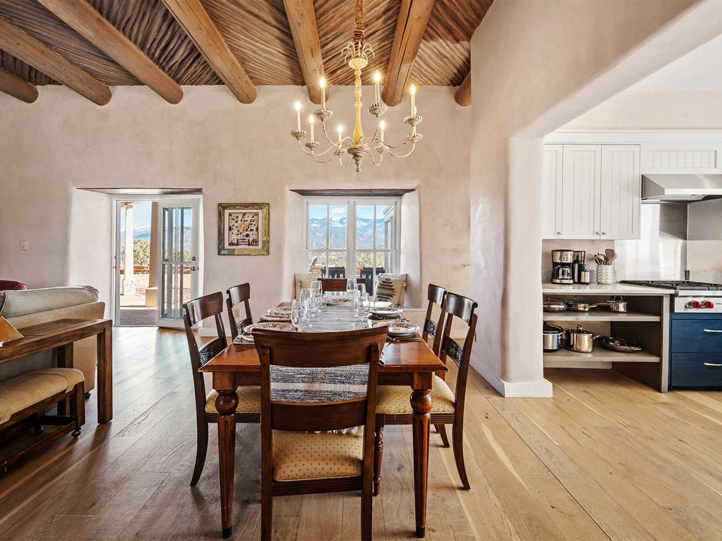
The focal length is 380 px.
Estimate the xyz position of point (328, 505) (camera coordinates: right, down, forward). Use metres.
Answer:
(-0.14, 1.06, 1.70)

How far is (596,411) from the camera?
8.71 feet

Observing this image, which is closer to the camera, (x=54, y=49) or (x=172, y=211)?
(x=54, y=49)

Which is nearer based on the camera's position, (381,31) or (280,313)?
(280,313)

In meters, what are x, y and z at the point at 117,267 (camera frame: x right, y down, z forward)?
(-3.59, -0.04, 5.76)

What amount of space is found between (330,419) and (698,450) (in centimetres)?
229

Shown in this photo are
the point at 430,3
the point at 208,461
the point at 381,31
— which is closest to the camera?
the point at 208,461

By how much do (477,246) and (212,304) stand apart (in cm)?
252

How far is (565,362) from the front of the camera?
11.3ft

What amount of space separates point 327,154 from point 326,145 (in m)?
0.12

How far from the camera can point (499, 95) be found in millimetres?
3064

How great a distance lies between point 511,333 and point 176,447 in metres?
2.44

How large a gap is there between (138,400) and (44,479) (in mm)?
1046

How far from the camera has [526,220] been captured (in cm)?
290

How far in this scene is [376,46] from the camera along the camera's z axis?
158 inches

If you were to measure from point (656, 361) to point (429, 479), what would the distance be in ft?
7.90

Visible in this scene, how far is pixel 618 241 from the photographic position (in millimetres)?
3634

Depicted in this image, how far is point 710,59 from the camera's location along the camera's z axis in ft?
9.63

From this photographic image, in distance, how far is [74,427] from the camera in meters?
2.39

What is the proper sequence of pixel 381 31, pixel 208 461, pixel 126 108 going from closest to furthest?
pixel 208 461 → pixel 381 31 → pixel 126 108

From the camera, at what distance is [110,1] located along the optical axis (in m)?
3.32

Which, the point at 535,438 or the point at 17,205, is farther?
the point at 17,205

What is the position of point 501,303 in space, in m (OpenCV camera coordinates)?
(1.15, 0.27, 3.04)
